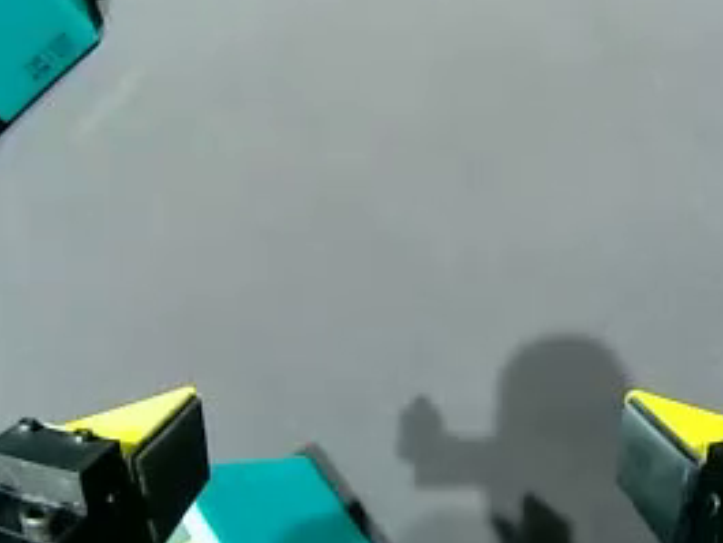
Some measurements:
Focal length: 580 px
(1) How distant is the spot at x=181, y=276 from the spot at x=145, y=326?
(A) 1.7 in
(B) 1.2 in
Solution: A
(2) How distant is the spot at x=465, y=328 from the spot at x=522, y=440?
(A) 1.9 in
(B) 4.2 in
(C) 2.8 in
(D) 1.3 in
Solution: C
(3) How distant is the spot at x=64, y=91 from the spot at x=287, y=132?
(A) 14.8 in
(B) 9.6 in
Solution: B
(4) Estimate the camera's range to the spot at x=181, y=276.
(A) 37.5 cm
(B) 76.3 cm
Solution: A
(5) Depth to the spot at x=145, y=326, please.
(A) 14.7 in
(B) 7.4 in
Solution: A
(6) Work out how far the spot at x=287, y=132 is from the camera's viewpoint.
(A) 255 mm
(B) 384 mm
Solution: B
